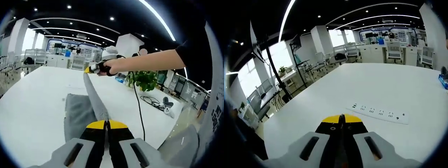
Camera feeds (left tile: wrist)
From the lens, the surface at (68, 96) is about 39.3 cm away.
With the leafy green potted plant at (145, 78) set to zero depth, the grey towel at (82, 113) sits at -44.1 cm.
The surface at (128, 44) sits 314.2 cm from the camera.
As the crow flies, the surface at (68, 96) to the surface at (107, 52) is 32.3 cm.
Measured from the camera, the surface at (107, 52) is 33.1 cm away.
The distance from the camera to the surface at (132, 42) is 319.1 cm.
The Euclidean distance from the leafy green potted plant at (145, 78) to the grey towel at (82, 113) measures 68.9 cm.
